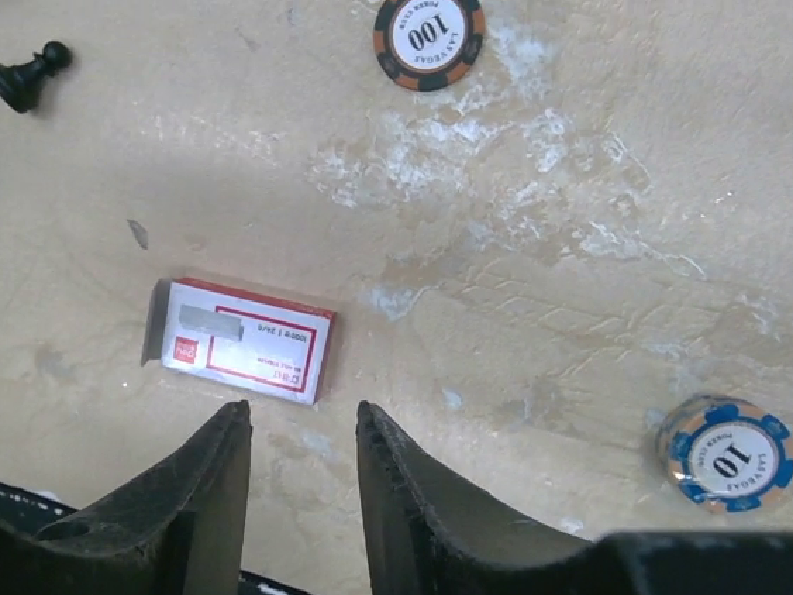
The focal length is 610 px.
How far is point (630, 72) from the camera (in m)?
0.211
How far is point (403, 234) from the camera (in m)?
0.240
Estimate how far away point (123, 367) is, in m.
0.280
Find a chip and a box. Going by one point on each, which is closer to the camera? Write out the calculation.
Chip: pixel (430, 27), depth ≈ 22.1 cm
Box: pixel (231, 334), depth ≈ 24.9 cm
Depths: 22.1 < 24.9
Closer: chip
